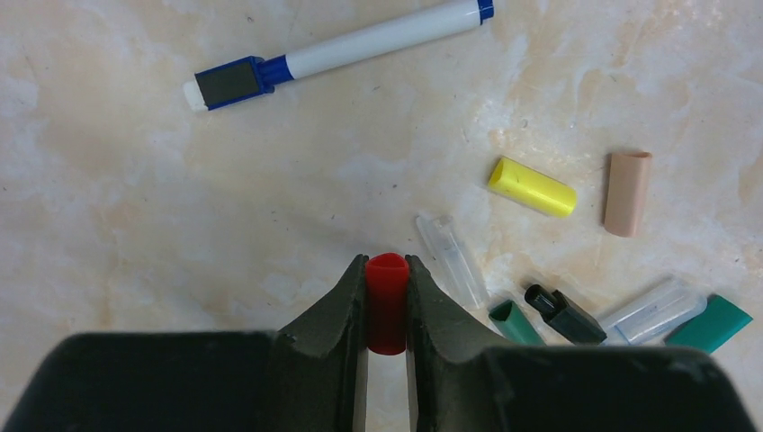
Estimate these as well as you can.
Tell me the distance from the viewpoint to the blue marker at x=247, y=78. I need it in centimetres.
Roughly 13.3 centimetres from the viewpoint.

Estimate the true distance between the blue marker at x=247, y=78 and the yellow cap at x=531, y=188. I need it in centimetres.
Roughly 10.7 centimetres in a straight line.

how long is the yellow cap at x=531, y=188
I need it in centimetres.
Best guess, 3.1 centimetres.

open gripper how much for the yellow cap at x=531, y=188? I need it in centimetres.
Probably around 1.2 centimetres.

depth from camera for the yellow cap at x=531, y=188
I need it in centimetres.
14.0 centimetres from the camera.

